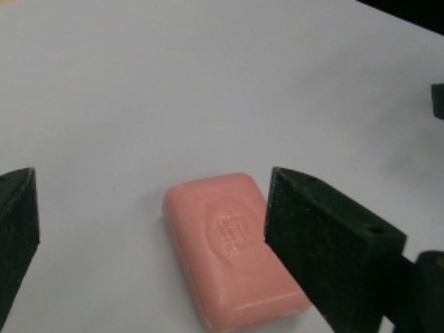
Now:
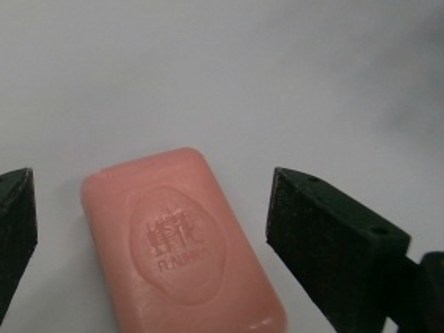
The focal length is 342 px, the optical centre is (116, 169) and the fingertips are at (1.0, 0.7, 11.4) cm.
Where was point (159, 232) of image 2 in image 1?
[226, 226]
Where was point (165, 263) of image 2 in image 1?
[231, 246]
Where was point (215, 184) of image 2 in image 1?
[263, 198]
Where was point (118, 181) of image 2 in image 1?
[194, 191]
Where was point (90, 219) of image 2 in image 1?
[172, 217]
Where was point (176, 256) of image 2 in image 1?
[238, 243]
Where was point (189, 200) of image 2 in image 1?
[245, 207]
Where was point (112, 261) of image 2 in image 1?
[193, 244]
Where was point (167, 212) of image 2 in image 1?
[230, 214]
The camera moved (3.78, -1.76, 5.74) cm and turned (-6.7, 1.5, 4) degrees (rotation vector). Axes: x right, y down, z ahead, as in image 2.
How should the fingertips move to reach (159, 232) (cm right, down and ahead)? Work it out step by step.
Same point in image 1: (226, 226)
Lens distortion: small
Corrected for the turn = (226, 226) rotated by (6.7, -1.5, -4) degrees = (217, 178)
Parallax in x = 217 - 159 = 58 px
Pixels from centre = 217 - 116 = 101 px
Depth = (focal length * move right - pixels from centre * move ahead) / parallax = (342 * 3.78 - 101 * 5.74) / 58 = (1292.76 - 579.74) / 58 = 713.02 / 58 = 12.3 cm
Right of the camera = (x - centre x) * depth / focal length = (159 - 116) * 12.3 / 342 = 1.5 cm
Down from the camera = (y - centre y) * depth / focal length = (232 - 169) * 12.3 / 342 = 2.3 cm
From the fingertips = (right, down, depth) - fingertips = (1.5, 2.3, 12.3) - (1.0, 0.7, 11.4) = (0.5, 1.6, 0.9) cm
Between the fingers? maybe
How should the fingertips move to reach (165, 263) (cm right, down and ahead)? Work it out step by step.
Same point in image 1: (231, 246)
Lens distortion: small
Corrected for the turn = (231, 246) rotated by (6.7, -1.5, -4) degrees = (223, 197)
Parallax in y = 197 - 263 = -66 px
Pixels from centre = 197 - 169 = 28 px
Depth = (focal length * move down - pixels from centre * move ahead) / parallax = (342 * (-1.76) - 28 * 5.74) / (-66) = (-601.92 - 160.72) / (-66) = -762.64 / (-66) = 11.6 cm
Right of the camera = (x - centre x) * depth / focal length = (165 - 116) * 11.6 / 342 = 1.7 cm
Down from the camera = (y - centre y) * depth / focal length = (263 - 169) * 11.6 / 342 = 3.2 cm
From the fingertips = (right, down, depth) - fingertips = (1.7, 3.2, 11.6) - (1.0, 0.7, 11.4) = (0.7, 2.5, 0.2) cm
Between the fingers? no
